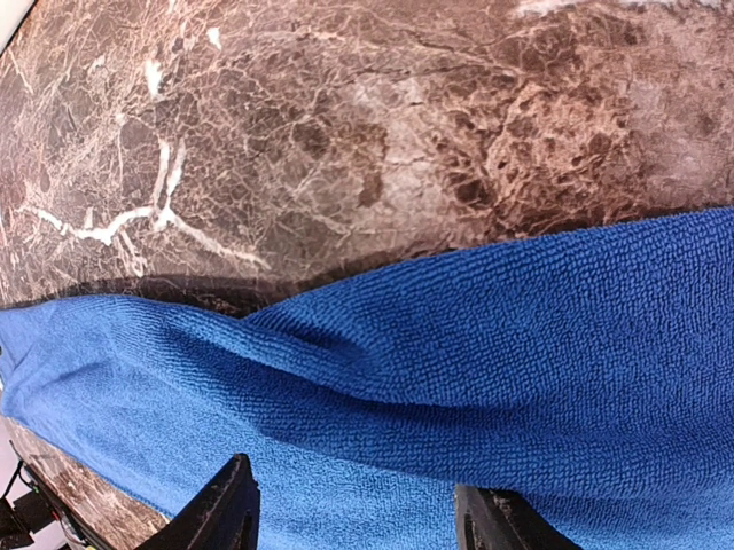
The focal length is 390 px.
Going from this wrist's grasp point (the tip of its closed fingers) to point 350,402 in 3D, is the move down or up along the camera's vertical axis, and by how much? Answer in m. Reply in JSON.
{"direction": "up", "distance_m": 0.019}

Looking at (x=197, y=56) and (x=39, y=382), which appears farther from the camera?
(x=39, y=382)

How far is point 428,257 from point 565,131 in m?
0.04

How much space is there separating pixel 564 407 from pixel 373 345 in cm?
4.8

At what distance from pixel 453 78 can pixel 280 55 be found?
1.79 inches

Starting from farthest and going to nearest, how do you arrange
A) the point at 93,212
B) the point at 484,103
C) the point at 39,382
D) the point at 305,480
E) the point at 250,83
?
the point at 39,382
the point at 93,212
the point at 305,480
the point at 250,83
the point at 484,103

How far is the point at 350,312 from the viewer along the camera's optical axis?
0.09 m

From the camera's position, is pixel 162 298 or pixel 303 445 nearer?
pixel 303 445

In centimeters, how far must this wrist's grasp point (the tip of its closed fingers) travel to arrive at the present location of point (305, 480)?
3.4

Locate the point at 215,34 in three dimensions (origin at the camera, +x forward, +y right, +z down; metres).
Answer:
(0.096, -0.042, -0.071)

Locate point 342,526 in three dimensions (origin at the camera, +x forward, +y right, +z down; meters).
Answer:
(0.119, -0.005, 0.089)

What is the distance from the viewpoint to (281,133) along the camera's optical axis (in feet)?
0.31

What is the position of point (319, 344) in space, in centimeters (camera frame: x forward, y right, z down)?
(10.0, -1.0, 1.8)

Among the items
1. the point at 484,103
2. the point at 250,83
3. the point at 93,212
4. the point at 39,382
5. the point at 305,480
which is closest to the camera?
the point at 484,103

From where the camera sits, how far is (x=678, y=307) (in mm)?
61

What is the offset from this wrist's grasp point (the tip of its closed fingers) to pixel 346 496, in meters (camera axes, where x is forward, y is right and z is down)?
(0.019, -0.003, 0.019)

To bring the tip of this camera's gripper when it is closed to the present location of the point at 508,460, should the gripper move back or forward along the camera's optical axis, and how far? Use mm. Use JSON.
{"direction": "back", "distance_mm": 19}

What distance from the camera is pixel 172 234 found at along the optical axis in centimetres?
12.2

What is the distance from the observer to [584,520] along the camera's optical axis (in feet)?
0.25

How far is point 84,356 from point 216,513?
158 millimetres

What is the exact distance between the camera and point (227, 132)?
10.2cm

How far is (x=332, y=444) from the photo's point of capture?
0.318 ft

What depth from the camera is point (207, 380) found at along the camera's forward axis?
11.4 centimetres

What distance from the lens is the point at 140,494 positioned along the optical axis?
19.7cm

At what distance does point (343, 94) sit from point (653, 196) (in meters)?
0.07

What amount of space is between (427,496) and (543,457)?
42 millimetres

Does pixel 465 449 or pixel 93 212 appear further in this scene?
pixel 93 212
